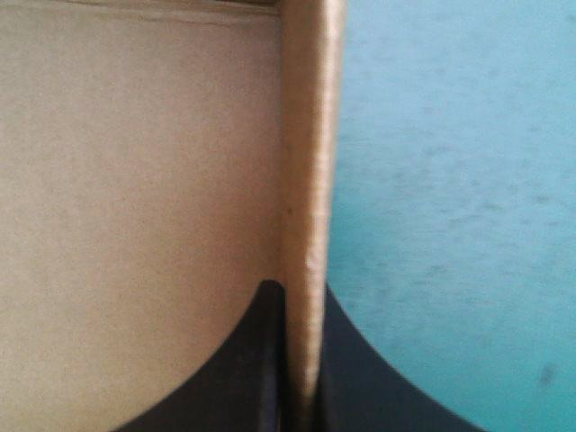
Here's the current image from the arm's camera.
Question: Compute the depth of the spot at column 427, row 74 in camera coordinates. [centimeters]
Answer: Looks like 16.7 cm.

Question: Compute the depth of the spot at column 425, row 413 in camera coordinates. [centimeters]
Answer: Looks like 6.3 cm.

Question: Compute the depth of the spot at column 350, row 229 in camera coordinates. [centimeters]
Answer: Looks like 17.5 cm.

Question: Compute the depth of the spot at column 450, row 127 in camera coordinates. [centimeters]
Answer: Looks like 17.0 cm.

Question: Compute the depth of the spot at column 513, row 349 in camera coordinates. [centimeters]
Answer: Looks like 18.5 cm.

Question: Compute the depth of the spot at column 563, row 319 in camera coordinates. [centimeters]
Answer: Looks like 18.4 cm.

